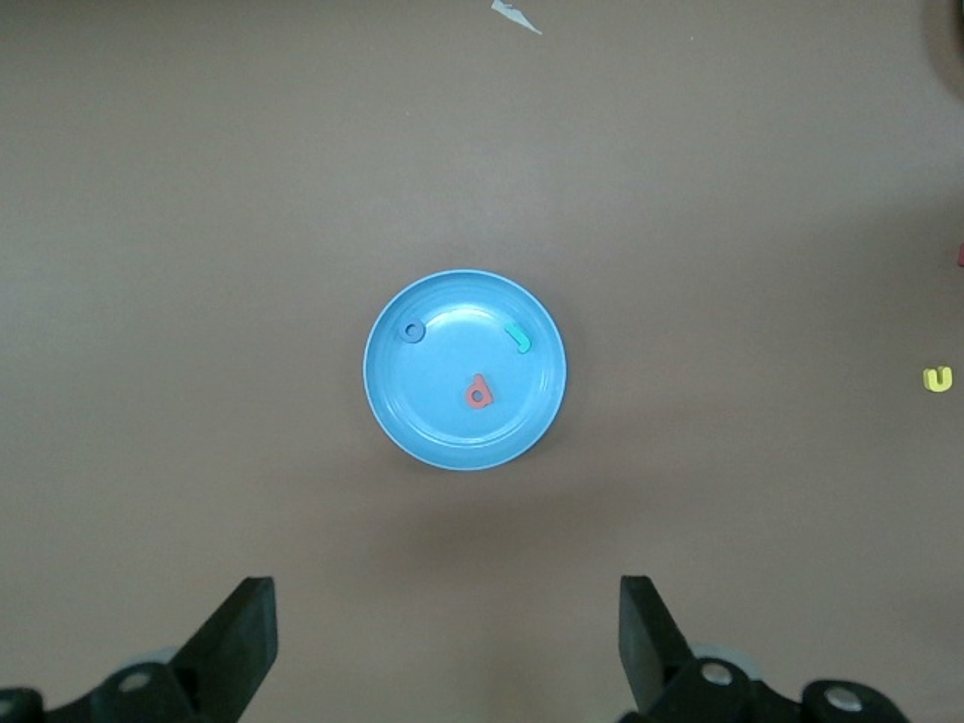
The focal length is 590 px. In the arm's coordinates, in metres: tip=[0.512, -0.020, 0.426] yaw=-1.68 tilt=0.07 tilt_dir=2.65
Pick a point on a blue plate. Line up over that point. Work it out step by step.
Blue plate: pixel (463, 353)
Going straight down, the gripper lands at: (487, 366)
Offset right in the picture ≈ -0.024 m
Offset up in the picture ≈ 0.014 m
Picture right, in the arm's axes = (cos(yaw), sin(yaw)) = (cos(-1.68), sin(-1.68)) = (-0.109, -0.994)
Picture up, in the arm's axes = (-sin(yaw), cos(yaw)) = (0.994, -0.109)
Move = offset right × picture right + offset up × picture up = -0.024 × (-0.109, -0.994) + 0.014 × (0.994, -0.109) = (0.017, 0.022) m
Goal = tip + move = (0.512, -0.020) + (0.017, 0.022) = (0.529, 0.002) m
Distance to move = √(0.017² + 0.022²) = 0.028 m
Lined up before moving (within 0.02 m)? 0.028 ≥ 0.02, so no
